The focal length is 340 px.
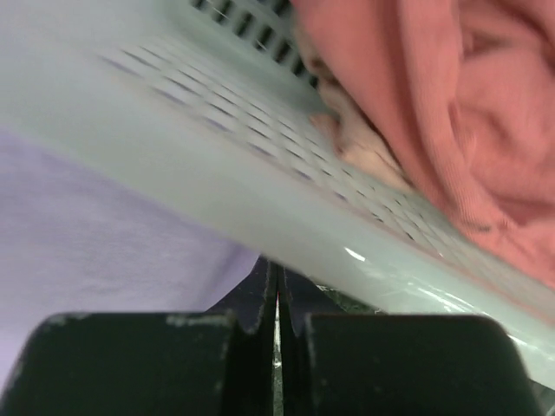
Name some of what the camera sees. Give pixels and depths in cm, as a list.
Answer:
- purple cloth (105,217): 15.8 cm

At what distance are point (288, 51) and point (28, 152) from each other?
120mm

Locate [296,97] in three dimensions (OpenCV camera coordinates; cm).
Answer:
(0.7, -5.0, 14.7)

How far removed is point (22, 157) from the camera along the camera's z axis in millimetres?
144

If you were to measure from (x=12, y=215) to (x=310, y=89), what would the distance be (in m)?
0.145

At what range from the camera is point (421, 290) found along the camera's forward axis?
0.073m

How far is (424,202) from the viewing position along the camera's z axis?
0.118 meters

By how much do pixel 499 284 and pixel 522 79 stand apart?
0.262ft

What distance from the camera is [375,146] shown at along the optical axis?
106mm

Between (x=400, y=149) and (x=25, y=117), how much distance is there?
92 millimetres

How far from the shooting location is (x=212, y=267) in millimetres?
176

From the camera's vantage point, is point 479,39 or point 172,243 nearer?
point 479,39

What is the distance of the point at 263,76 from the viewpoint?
0.142 metres

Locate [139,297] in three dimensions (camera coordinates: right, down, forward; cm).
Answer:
(-7.3, 4.4, 17.3)

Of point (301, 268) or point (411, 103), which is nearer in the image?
point (301, 268)

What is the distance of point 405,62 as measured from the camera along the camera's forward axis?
0.300 ft

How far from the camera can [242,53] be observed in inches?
5.55

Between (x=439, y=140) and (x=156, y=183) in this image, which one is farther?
(x=439, y=140)
